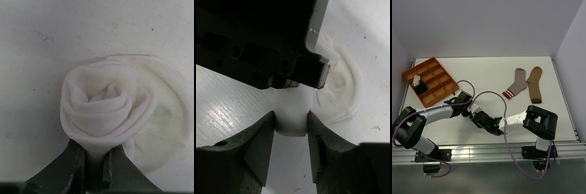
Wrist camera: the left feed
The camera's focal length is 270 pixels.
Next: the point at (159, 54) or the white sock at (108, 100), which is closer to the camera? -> It looks like the white sock at (108, 100) is nearer.
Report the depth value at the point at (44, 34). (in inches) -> About 5.1 in.
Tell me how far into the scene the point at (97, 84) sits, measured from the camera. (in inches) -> 5.3 in from the camera.
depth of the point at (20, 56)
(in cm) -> Close to 12.8 cm.
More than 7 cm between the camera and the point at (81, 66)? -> Yes
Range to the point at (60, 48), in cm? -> Approximately 13.4 cm.
